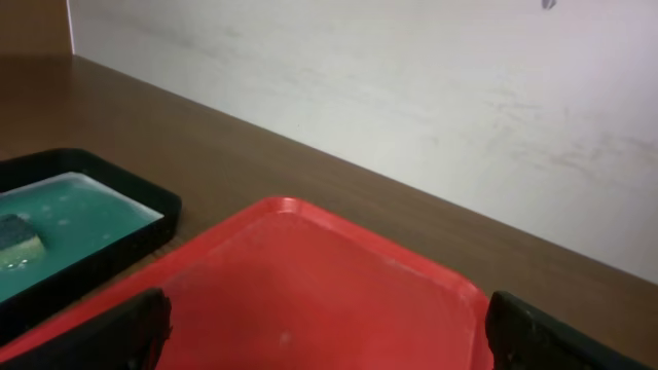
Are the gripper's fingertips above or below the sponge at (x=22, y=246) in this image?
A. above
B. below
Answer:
B
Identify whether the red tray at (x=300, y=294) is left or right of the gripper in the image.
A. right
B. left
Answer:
B
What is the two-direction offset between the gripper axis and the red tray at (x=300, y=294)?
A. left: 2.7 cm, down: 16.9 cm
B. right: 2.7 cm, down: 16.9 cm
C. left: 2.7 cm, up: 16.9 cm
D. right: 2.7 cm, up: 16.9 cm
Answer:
A
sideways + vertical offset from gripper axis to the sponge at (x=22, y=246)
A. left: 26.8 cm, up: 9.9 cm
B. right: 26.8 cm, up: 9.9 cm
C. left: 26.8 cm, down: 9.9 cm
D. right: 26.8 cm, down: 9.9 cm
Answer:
C
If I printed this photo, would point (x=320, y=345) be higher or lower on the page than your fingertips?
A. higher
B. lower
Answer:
B
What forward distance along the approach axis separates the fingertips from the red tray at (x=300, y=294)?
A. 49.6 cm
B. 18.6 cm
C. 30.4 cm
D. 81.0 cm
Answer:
B
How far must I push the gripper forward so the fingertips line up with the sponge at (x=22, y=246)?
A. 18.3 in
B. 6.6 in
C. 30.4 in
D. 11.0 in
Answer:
B
